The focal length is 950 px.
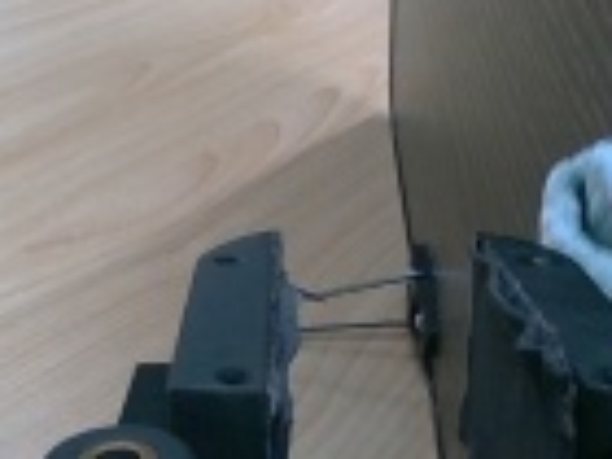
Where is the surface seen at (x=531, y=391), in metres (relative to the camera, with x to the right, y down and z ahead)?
(0.021, 0.015, 0.087)

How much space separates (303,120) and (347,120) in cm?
2.3

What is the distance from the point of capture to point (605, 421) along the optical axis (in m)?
0.08

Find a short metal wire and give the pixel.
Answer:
(360, 325)

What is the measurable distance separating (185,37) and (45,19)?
66mm

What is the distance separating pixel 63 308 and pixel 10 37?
163 mm

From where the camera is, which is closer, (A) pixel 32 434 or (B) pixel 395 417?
(A) pixel 32 434

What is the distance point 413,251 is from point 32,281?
0.482 feet

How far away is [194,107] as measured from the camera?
0.43 meters

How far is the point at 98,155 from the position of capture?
388 millimetres

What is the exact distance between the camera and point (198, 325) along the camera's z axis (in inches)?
3.53

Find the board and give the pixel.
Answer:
(539, 41)

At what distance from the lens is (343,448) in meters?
0.31

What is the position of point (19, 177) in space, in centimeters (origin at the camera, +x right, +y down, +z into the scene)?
(-11.0, -2.0, 36.5)

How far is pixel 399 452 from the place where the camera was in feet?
1.04

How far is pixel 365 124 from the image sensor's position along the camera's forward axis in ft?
1.50

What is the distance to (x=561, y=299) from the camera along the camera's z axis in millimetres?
92

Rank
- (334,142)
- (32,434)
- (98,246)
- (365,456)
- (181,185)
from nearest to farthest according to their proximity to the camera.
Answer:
1. (32,434)
2. (365,456)
3. (98,246)
4. (181,185)
5. (334,142)

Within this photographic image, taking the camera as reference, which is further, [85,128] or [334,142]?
[334,142]
